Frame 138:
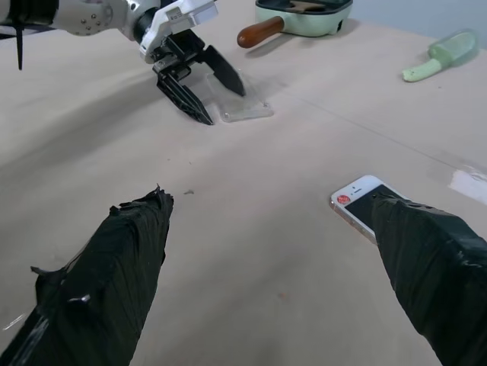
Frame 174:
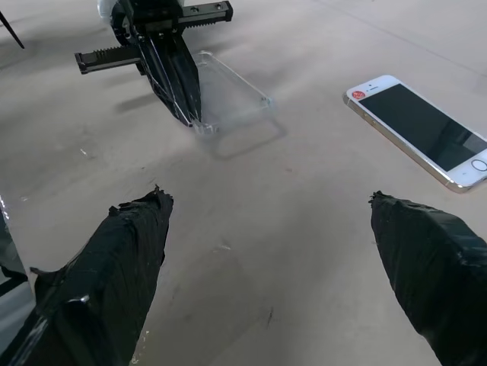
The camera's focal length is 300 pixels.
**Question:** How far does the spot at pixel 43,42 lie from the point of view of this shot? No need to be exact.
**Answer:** roughly 31 cm

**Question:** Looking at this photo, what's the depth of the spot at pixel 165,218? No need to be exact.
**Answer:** roughly 10 cm

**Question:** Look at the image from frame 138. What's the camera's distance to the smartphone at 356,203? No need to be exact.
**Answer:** roughly 24 cm

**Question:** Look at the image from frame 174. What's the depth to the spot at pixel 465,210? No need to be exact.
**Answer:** roughly 18 cm

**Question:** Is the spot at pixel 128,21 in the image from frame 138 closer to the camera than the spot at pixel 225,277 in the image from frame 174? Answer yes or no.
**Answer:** no

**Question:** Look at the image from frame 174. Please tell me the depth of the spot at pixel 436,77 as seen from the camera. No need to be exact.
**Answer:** roughly 26 cm

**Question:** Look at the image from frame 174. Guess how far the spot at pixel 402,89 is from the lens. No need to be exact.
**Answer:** roughly 25 cm

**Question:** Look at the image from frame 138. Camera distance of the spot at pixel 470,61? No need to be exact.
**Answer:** roughly 45 cm

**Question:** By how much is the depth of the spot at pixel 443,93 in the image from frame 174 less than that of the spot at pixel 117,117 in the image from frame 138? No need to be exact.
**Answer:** 9 cm

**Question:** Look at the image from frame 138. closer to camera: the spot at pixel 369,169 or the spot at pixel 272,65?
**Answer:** the spot at pixel 369,169

